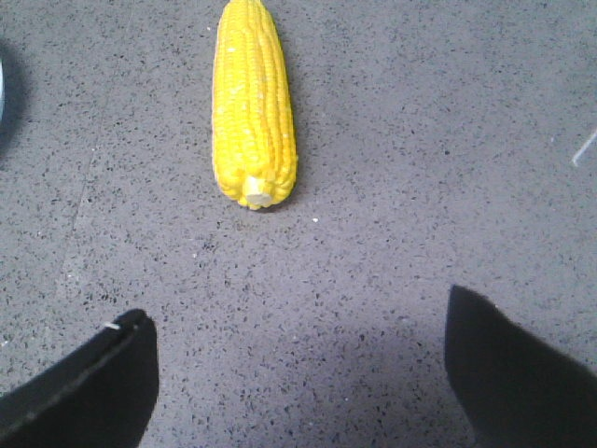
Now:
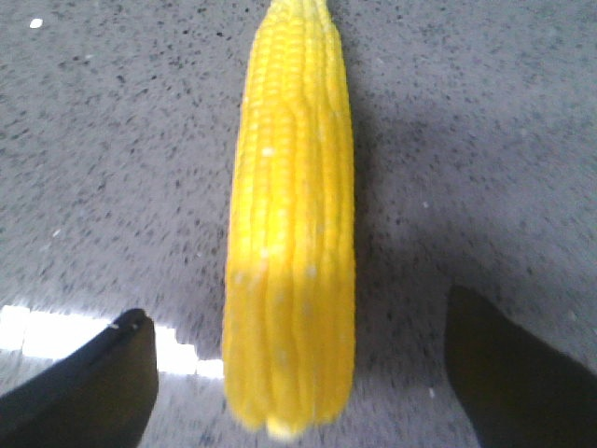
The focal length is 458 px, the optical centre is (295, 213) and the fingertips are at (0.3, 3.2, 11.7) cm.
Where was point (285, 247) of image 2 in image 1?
[244, 86]
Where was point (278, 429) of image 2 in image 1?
[250, 185]
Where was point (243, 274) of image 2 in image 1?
[221, 107]
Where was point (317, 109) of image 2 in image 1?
[257, 31]
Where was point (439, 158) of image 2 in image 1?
[344, 80]
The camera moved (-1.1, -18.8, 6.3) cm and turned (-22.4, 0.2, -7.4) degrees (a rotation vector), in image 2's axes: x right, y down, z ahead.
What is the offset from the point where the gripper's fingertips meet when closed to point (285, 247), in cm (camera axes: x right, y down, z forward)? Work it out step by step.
Same point in image 1: (244, 86)
Lens distortion: small
Corrected for the turn = (244, 86) rotated by (22.4, -0.2, 7.4) degrees = (265, -151)
Disparity in y = -151 − 247 = -398 px
Pixels from centre = -151 − 213 = -364 px
Depth = (focal length × move down − pixels from centre × move ahead) ÷ disparity = (458 × (-18.8) − (-364) × 6.3) ÷ (-398) = (-8610.4 − (-2293.2)) ÷ (-398) = -6317.2 ÷ (-398) = 15.9 cm
Right of the camera = (x − centre x) × depth ÷ focal length = (285 − 295) × 15.9 ÷ 458 = -0.3 cm
Down from the camera = (y − centre y) × depth ÷ focal length = (247 − 213) × 15.9 ÷ 458 = 1.2 cm
From the fingertips = (right, down, depth) − fingertips = (-0.3, 1.2, 15.9) − (0.3, 3.2, 11.7) = (-0.6, -2.0, 4.2) cm
Between the fingers? no
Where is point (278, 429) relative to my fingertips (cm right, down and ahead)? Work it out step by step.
Same point in image 1: (250, 185)
Lens distortion: small
Corrected for the turn = (250, 185) rotated by (22.4, -0.2, 7.4) degrees = (260, -16)
Disparity in y = -16 − 429 = -445 px
Pixels from centre = -16 − 213 = -229 px
Depth = (focal length × move down − pixels from centre × move ahead) ÷ disparity = (458 × (-18.8) − (-229) × 6.3) ÷ (-445) = (-8610.4 − (-1442.7)) ÷ (-445) = -7167.7 ÷ (-445) = 16.1 cm
Right of the camera = (x − centre x) × depth ÷ focal length = (278 − 295) × 16.1 ÷ 458 = -0.6 cm
Down from the camera = (y − centre y) × depth ÷ focal length = (429 − 213) × 16.1 ÷ 458 = 7.6 cm
From the fingertips = (right, down, depth) − fingertips = (-0.6, 7.6, 16.1) − (0.3, 3.2, 11.7) = (-0.9, 4.4, 4.4) cm
Between the fingers? no
